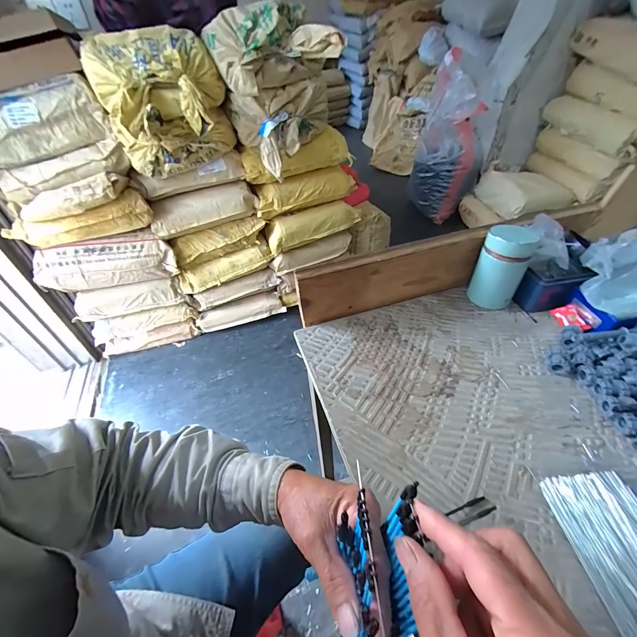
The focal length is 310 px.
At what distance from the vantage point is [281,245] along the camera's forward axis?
133.6 cm

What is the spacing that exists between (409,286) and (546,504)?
12.32 inches

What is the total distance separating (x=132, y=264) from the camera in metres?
1.179

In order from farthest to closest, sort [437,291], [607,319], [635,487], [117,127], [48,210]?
1. [48,210]
2. [117,127]
3. [437,291]
4. [607,319]
5. [635,487]

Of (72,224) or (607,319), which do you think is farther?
(72,224)

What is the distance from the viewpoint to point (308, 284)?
1.405ft

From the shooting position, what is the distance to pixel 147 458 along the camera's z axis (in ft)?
0.971

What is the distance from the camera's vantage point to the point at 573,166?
1.729 m

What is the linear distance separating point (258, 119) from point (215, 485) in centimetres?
110.9

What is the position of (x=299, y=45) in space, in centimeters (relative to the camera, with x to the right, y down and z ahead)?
(-5.8, -84.0, 96.1)

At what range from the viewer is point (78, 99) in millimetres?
924

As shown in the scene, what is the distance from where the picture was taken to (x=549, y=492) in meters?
0.303

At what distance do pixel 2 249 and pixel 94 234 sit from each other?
272 mm

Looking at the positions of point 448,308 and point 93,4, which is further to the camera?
point 93,4

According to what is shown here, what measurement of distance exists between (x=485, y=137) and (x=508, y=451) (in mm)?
2117

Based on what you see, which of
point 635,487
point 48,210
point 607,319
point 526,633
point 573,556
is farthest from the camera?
point 48,210

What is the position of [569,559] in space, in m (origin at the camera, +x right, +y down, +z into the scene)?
(0.213, 0.205, 0.265)

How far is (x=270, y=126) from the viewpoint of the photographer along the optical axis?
1030mm

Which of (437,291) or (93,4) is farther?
(93,4)

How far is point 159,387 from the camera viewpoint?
131.4 cm

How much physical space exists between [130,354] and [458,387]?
1.442m

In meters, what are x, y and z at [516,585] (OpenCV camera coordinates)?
(0.083, 0.113, 0.132)

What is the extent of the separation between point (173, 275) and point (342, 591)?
1291 mm
